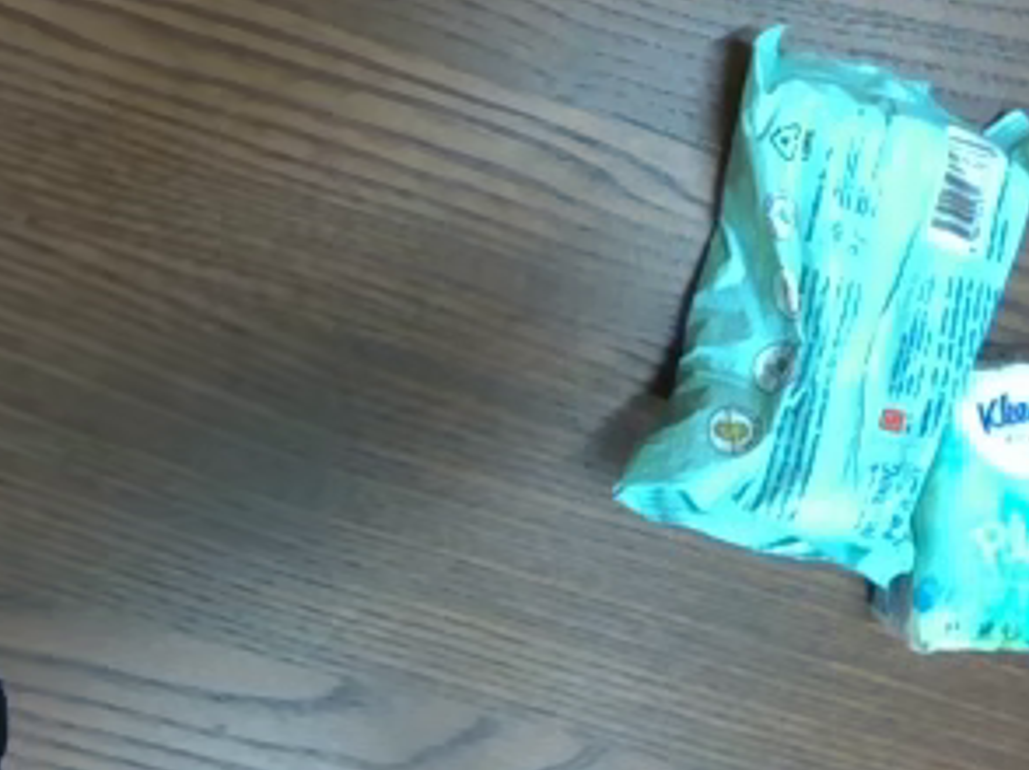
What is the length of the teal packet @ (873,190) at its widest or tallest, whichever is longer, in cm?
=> 11.9 centimetres.
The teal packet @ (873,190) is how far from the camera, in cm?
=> 26.9 centimetres.
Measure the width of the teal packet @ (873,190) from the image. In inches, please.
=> 2.7 inches.
